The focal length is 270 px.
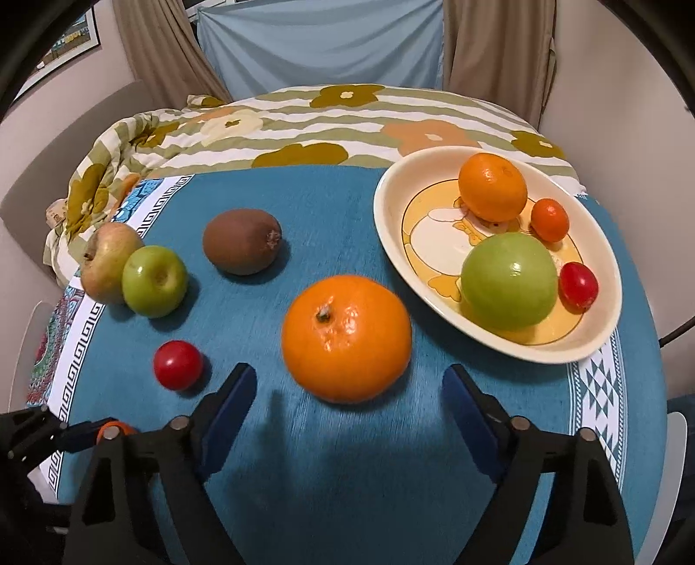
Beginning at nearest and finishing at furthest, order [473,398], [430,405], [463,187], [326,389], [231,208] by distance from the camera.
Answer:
[473,398] < [326,389] < [430,405] < [463,187] < [231,208]

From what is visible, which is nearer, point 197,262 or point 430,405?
point 430,405

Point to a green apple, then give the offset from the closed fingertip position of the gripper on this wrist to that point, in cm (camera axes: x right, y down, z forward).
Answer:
(508, 280), offset (7.3, -4.4, -2.2)

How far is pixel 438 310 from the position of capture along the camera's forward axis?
120 millimetres

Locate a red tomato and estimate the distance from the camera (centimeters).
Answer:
[178,364], 12.6 centimeters

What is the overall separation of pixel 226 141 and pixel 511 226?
889 mm

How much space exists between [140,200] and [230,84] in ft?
4.664

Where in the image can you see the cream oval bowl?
[391,226]

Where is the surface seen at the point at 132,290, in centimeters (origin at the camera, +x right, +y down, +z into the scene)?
(-14.3, -0.4, 13.4)

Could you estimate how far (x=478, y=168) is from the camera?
162mm

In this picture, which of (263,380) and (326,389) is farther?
(263,380)

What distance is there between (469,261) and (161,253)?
0.193 m

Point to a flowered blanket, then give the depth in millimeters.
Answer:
(304, 126), 707 millimeters

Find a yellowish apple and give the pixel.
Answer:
(107, 261)

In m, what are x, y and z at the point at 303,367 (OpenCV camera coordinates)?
(-0.018, 0.028, 0.105)

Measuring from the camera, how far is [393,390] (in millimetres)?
136

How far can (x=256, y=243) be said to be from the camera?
0.161 meters

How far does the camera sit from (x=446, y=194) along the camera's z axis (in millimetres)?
205

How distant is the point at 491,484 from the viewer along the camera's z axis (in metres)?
0.101

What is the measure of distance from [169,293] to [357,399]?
139mm

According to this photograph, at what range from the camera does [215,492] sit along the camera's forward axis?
0.351 ft

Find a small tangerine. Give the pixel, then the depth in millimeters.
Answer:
(550, 220), 156 millimeters

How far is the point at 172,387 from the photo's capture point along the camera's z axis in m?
0.125
